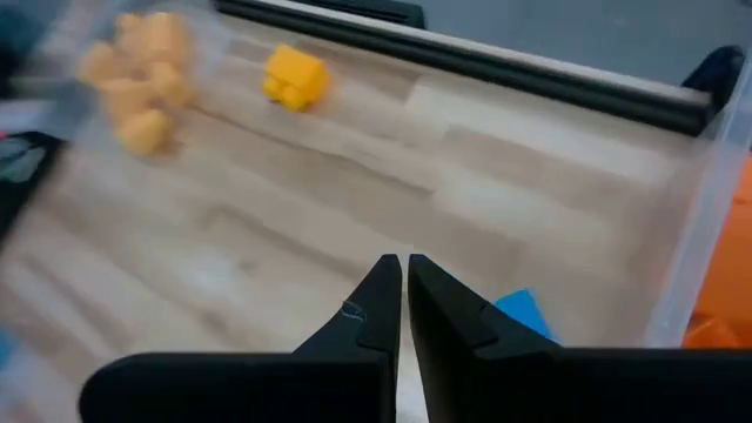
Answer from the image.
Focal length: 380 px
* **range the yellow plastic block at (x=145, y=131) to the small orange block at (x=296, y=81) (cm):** 21
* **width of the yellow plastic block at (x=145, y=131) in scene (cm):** 6
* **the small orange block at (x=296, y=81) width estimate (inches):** 3
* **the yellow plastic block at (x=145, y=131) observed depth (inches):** 19
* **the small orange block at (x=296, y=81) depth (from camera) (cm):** 43
